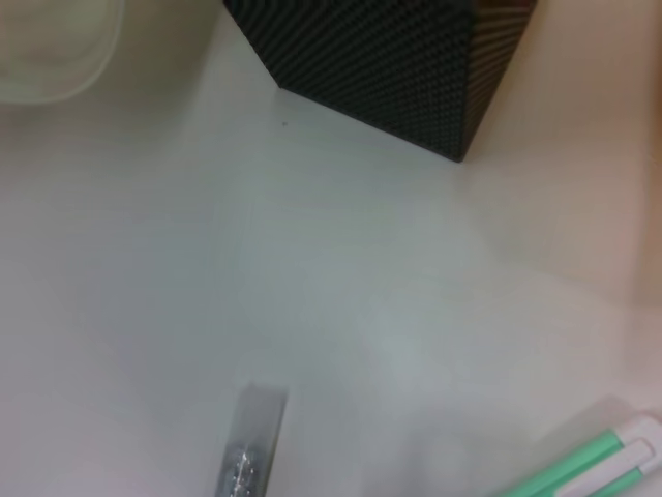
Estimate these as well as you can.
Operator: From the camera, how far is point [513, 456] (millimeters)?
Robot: 192mm
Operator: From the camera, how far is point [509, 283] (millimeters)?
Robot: 199mm
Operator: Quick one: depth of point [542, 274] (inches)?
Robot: 7.8in
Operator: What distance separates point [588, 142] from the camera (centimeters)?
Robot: 20.0cm
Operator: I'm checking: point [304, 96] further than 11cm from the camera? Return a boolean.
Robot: true
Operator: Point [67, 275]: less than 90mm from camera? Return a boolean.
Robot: false
